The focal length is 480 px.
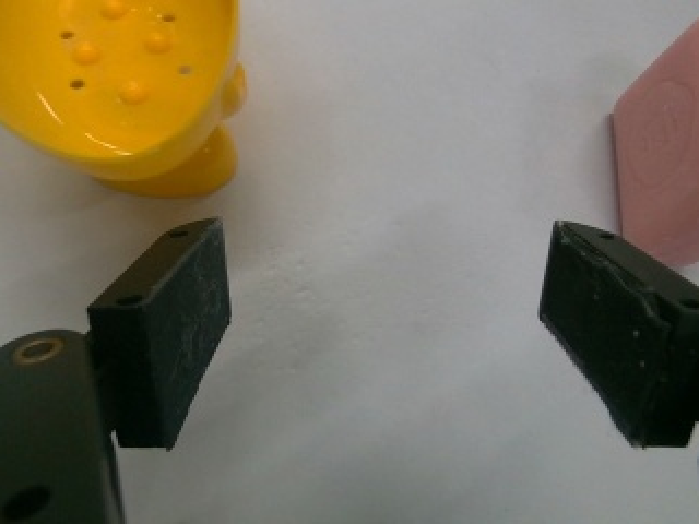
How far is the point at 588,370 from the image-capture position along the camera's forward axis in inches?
3.59

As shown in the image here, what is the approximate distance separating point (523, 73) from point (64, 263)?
193 millimetres

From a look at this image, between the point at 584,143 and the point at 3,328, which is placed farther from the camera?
the point at 584,143

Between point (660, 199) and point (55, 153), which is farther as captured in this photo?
point (660, 199)

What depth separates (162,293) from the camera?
0.253 ft

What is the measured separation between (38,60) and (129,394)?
0.393 ft

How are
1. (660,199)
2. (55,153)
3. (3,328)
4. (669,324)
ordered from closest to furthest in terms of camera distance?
(669,324), (55,153), (3,328), (660,199)

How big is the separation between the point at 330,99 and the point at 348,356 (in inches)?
3.96

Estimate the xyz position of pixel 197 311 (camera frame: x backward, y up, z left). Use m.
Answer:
(-0.091, -0.009, 0.029)

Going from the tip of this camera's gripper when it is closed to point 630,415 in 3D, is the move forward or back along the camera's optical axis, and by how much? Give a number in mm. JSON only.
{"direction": "back", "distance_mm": 28}

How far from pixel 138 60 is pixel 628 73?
0.687ft

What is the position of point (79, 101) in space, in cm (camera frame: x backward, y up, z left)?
(-14.1, 4.8, 8.0)

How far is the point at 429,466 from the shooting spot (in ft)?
0.441

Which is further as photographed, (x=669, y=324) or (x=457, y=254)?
(x=457, y=254)

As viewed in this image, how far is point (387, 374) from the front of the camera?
0.471 feet

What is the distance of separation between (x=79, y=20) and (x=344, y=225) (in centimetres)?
10.8

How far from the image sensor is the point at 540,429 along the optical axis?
14.4 centimetres

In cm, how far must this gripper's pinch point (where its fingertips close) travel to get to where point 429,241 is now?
6.1

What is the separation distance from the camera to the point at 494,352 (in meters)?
0.151

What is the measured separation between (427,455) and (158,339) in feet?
0.298

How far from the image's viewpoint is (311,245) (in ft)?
0.517

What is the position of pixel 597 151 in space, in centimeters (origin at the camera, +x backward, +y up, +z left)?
(-19.5, 4.6, -10.3)

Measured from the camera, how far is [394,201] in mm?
169

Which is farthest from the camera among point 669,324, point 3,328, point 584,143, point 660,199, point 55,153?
point 584,143

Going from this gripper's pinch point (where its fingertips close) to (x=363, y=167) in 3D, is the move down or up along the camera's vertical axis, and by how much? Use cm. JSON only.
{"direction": "up", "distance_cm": 3.0}

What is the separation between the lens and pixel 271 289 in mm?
149

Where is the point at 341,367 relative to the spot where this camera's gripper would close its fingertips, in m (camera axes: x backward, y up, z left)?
(-0.035, -0.036, 0.009)
